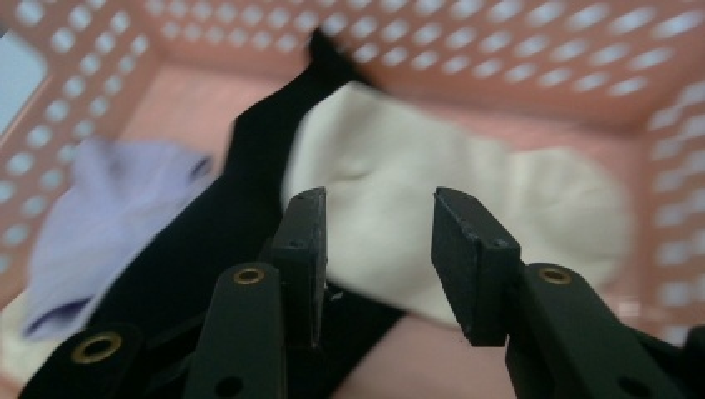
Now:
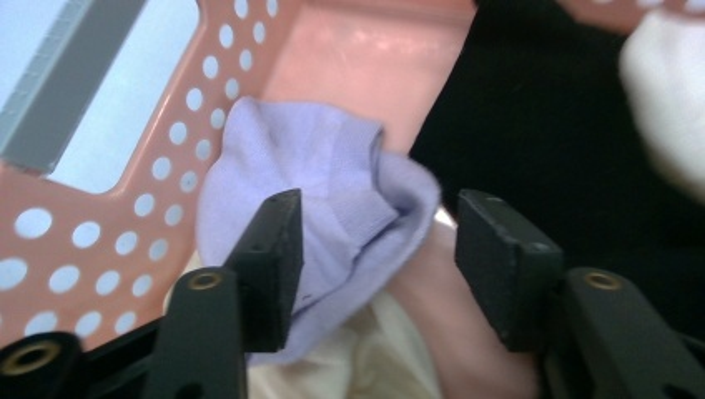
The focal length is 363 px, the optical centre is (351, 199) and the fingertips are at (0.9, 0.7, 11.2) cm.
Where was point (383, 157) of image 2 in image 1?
[203, 178]
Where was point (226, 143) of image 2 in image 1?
[75, 174]
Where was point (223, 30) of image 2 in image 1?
[70, 82]
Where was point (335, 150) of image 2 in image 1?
[164, 175]
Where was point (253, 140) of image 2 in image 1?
[96, 171]
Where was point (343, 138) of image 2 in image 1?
[172, 166]
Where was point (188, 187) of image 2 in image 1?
[33, 211]
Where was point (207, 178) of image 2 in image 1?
[55, 204]
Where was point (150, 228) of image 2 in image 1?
out of view
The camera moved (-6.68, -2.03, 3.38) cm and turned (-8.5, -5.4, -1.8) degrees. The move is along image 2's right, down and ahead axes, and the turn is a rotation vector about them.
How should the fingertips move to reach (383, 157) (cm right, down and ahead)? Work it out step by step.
Same point in image 1: (203, 178)
Lens distortion: small
Without the rotation = (203, 178) rotated by (8.5, 5.4, 1.8) degrees = (241, 121)
Parallax in x = 241 - 383 = -142 px
Pixels from centre = 241 - 351 = -110 px
Depth = (focal length · move right - pixels from centre · move ahead) / parallax = (363 · (-6.68) - (-110) · 3.38) / (-142) = (-2424.84 - (-371.8)) / (-142) = -2053.04 / (-142) = 14.5 cm
Right of the camera = (x - centre x) · depth / focal length = (383 - 351) · 14.5 / 363 = 1.3 cm
Down from the camera = (y - centre y) · depth / focal length = (157 - 199) · 14.5 / 363 = -1.7 cm
Offset = (right, down, depth) - fingertips = (1.3, -1.7, 14.5) - (0.9, 0.7, 11.2) = (0.4, -2.4, 3.3) cm
Between the fingers? no
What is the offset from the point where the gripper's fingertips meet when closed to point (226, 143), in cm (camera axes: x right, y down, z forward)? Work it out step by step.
Same point in image 1: (75, 174)
Lens distortion: small
Without the rotation = (75, 174) rotated by (8.5, 5.4, 1.8) degrees = (122, 114)
Parallax in x = 122 - 226 = -104 px
Pixels from centre = 122 - 351 = -229 px
Depth = (focal length · move right - pixels from centre · move ahead) / parallax = (363 · (-6.68) - (-229) · 3.38) / (-104) = (-2424.84 - (-774.02)) / (-104) = -1650.82 / (-104) = 15.9 cm
Right of the camera = (x - centre x) · depth / focal length = (226 - 351) · 15.9 / 363 = -5.5 cm
Down from the camera = (y - centre y) · depth / focal length = (143 - 199) · 15.9 / 363 = -2.5 cm
Offset = (right, down, depth) - fingertips = (-5.5, -2.5, 15.9) - (0.9, 0.7, 11.2) = (-6.4, -3.2, 4.7) cm
Between the fingers? no
